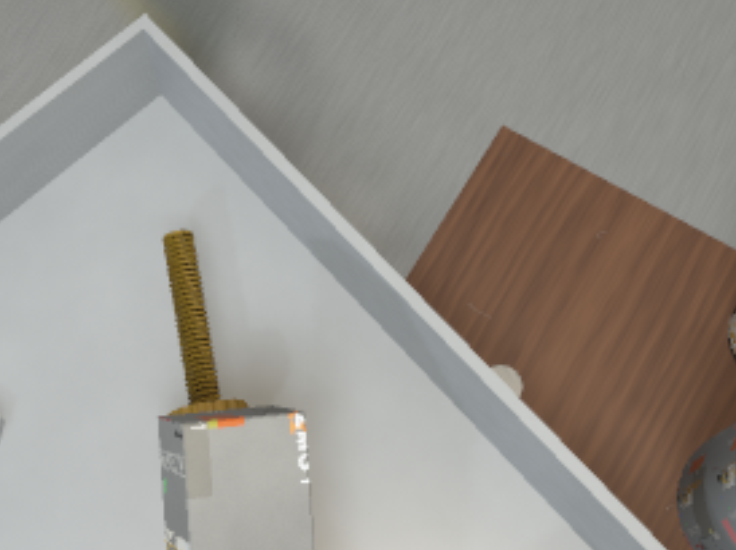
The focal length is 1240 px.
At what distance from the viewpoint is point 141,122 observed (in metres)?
0.637

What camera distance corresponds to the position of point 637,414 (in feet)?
1.984

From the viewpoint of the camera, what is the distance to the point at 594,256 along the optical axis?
0.628 metres

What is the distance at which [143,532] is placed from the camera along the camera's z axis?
575 mm

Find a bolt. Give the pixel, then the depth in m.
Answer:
(192, 325), 0.579 m

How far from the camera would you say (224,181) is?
2.062 feet
